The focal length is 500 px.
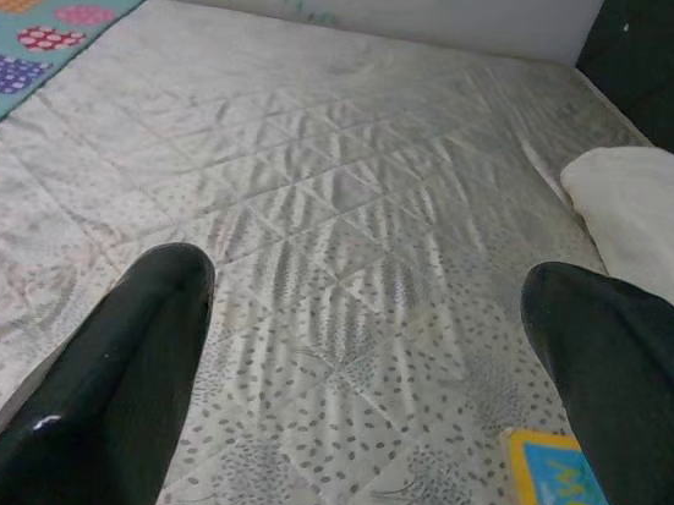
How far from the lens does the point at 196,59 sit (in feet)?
3.42

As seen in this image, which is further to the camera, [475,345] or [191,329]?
[475,345]

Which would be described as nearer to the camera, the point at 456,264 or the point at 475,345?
the point at 475,345

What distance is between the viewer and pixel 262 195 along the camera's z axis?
71.6 cm

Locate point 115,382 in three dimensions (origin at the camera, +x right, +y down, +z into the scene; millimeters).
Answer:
(-28, 16, 63)

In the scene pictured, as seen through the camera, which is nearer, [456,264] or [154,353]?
[154,353]

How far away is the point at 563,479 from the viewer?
1.494ft

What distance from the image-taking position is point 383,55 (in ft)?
4.07

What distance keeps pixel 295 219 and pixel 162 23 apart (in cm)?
77.3

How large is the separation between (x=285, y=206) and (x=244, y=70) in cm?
47.6

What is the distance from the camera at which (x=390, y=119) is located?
972 mm

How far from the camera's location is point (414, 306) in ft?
1.96

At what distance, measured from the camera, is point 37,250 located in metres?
0.57

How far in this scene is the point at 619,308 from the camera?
7.6 centimetres

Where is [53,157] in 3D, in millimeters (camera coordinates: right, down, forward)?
(-408, -137, 711)

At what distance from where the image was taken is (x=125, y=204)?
65.5cm

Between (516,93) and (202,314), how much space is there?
124.5cm

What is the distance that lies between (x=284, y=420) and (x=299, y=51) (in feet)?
3.12

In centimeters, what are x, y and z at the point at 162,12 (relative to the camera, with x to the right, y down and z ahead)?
(-43.3, -59.5, 121.8)

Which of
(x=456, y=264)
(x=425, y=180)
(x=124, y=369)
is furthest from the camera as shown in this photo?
(x=425, y=180)

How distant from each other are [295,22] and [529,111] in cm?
67.1

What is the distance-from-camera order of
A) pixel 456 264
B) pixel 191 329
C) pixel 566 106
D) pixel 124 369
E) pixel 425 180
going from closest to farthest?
pixel 124 369 → pixel 191 329 → pixel 456 264 → pixel 425 180 → pixel 566 106

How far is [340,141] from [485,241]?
1.027 ft
